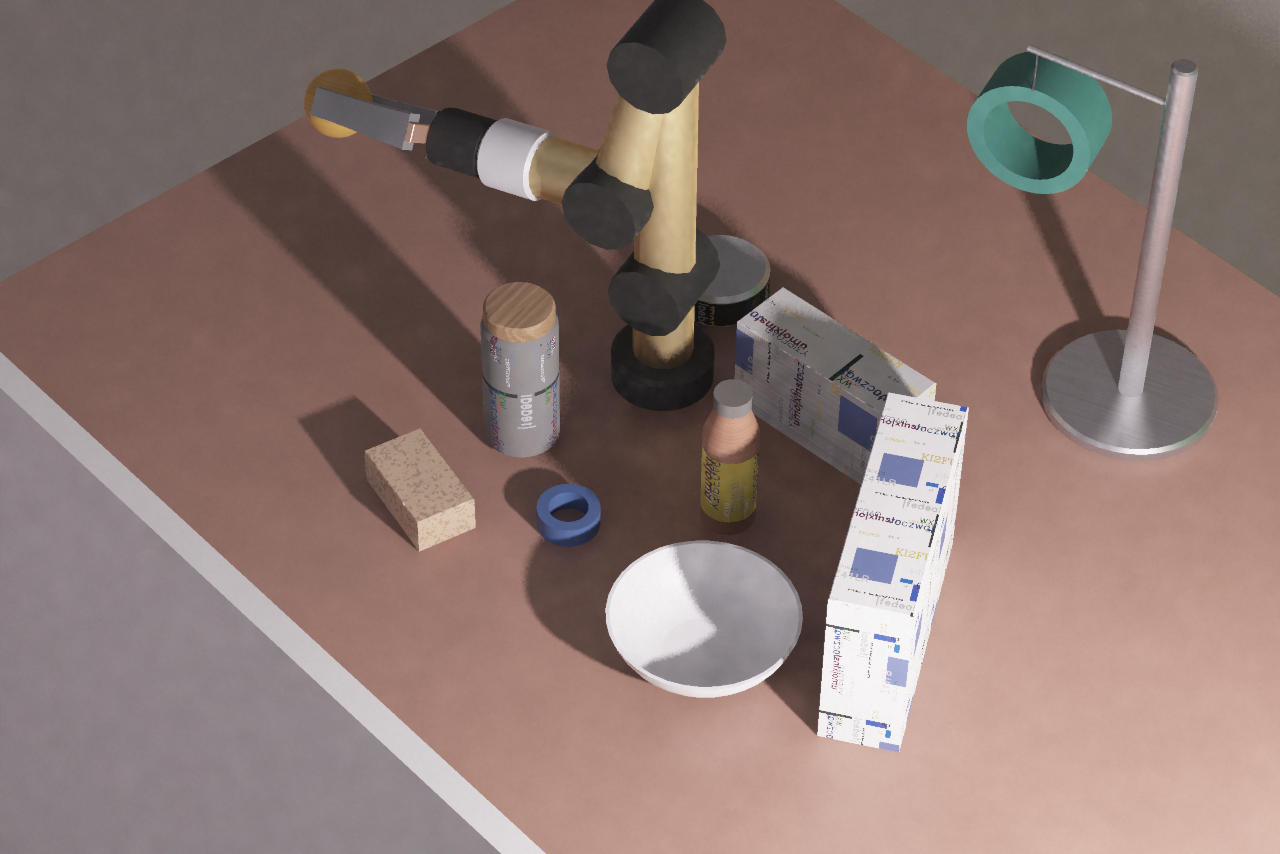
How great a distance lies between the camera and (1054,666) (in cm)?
246.5

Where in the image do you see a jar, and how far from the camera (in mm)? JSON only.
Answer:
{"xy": [520, 369], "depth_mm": 2533}

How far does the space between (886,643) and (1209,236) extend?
178.5cm

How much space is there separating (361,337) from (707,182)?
0.356m

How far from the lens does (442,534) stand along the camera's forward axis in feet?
8.338

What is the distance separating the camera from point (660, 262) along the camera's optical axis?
255.2 cm

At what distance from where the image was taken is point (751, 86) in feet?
9.654

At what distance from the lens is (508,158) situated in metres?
2.541

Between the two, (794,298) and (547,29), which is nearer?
(794,298)

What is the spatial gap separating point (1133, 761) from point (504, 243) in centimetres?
74.6

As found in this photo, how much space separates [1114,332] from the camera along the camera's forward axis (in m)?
2.702

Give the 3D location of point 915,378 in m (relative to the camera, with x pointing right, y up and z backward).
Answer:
(0.219, 0.038, -2.550)

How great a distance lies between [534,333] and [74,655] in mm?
437

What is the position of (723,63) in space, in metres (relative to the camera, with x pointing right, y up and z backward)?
(0.077, 0.335, -2.965)

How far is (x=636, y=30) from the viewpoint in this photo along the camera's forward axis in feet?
7.889

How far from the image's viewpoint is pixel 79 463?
7.079 feet

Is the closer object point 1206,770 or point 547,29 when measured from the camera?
point 1206,770
